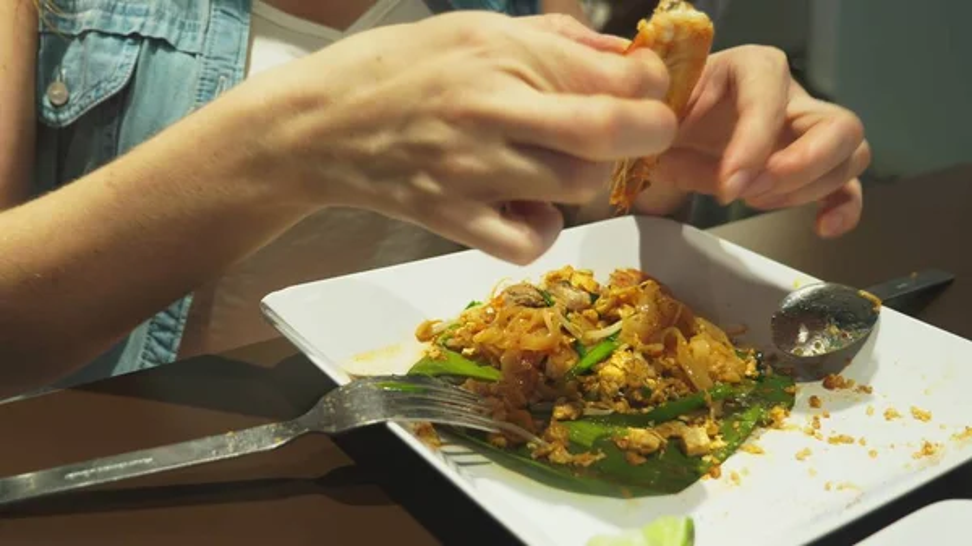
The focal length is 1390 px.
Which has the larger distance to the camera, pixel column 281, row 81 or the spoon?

The spoon

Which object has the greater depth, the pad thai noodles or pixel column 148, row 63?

Pixel column 148, row 63

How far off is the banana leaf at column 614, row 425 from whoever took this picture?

55.9 cm

